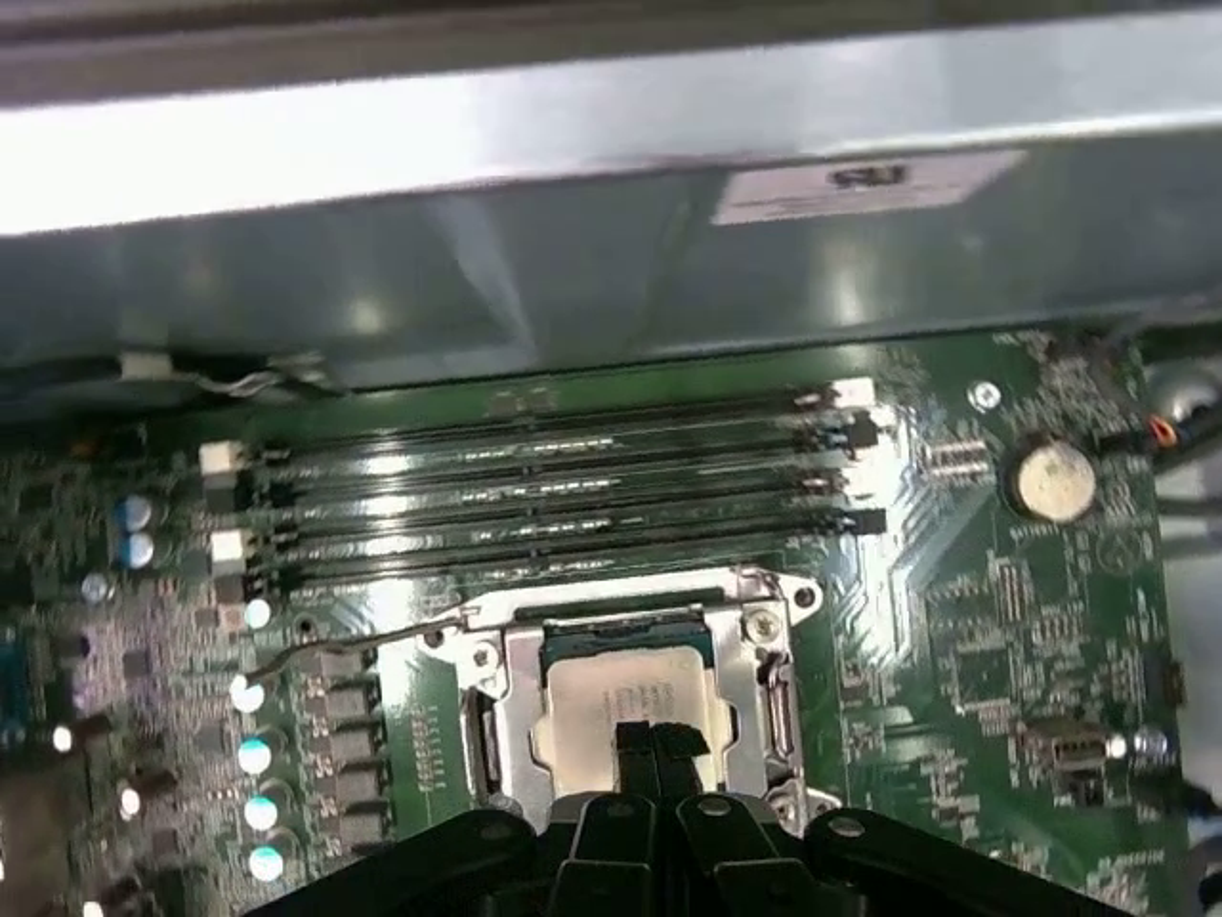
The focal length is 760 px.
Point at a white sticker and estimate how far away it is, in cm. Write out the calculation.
Location: (909, 182)
Edge pixels: (722, 198), (1000, 175)
Size in pixels = √((1000 - 722)² + (198 - 175)²) = 279 px
True size ≈ 3.1 cm
Depth = focal length × true size / size in pixels = 760 × 3.1 / 279 = 8.4 cm
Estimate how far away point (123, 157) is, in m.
0.042
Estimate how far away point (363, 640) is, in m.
0.189
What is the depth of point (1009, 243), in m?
0.114
